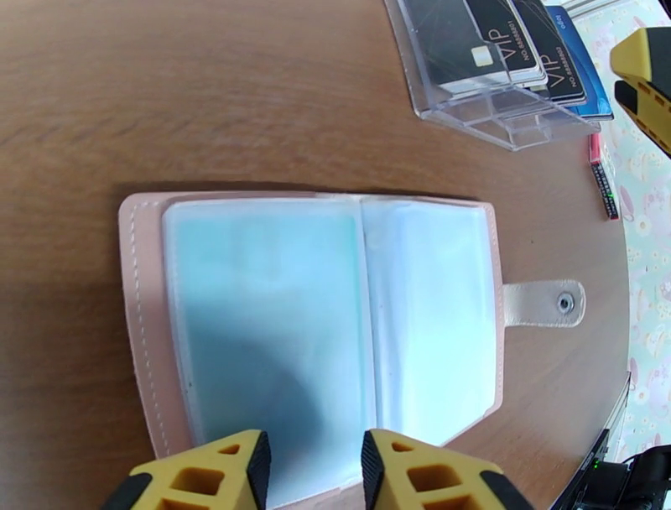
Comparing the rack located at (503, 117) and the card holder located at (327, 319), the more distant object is the rack.
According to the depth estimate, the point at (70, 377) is 7.3 centimeters from the camera.
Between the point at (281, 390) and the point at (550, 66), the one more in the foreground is the point at (281, 390).
